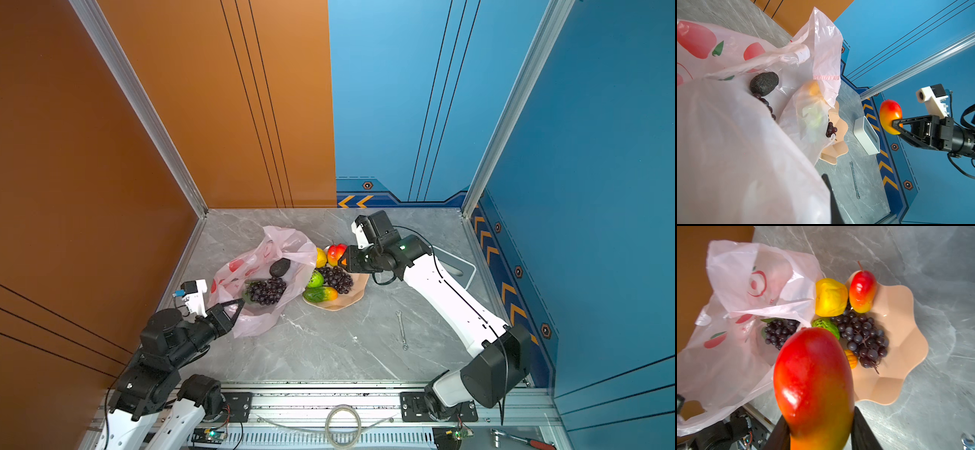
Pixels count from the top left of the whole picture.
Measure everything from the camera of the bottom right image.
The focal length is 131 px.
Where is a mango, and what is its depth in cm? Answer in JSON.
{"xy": [814, 387], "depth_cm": 6.7}
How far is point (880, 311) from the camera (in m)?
0.283
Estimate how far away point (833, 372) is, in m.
0.073
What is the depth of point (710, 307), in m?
0.246
